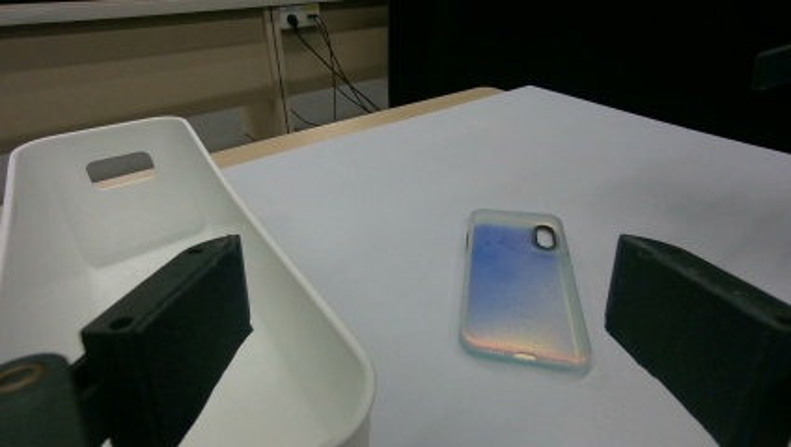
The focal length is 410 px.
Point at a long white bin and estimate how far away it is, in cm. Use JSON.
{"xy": [88, 237], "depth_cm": 28.6}
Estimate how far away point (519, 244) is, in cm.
32.1
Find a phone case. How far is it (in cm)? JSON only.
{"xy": [523, 321], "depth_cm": 25.4}
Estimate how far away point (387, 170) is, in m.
0.426
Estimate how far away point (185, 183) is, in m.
0.307
